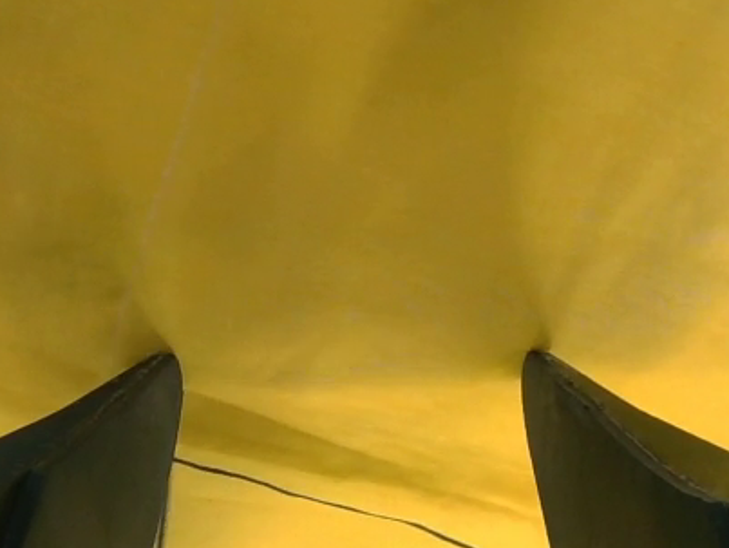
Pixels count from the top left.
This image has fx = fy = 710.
* **yellow mat (x, y):** (389, 118)
* **sensor-to-surface at (252, 170) distance (cm):** 11.8
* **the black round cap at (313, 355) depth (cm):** no black round cap visible
* **true distance the surface at (415, 44) to the surface at (328, 302) (cm):** 5.2
